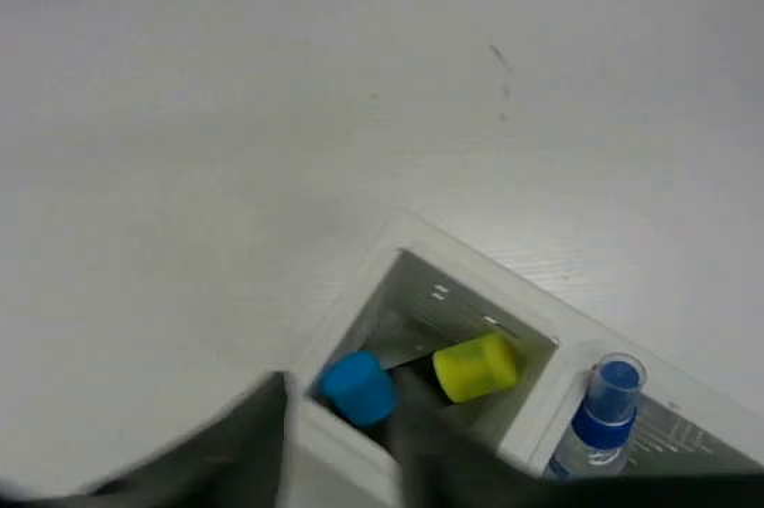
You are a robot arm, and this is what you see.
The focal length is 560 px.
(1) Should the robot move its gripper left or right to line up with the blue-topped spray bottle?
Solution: right
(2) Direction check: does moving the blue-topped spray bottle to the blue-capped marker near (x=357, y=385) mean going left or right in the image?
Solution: left
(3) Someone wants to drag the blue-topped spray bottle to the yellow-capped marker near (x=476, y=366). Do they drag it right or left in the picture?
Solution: left
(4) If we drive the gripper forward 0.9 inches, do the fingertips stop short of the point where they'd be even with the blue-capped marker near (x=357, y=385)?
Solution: Yes
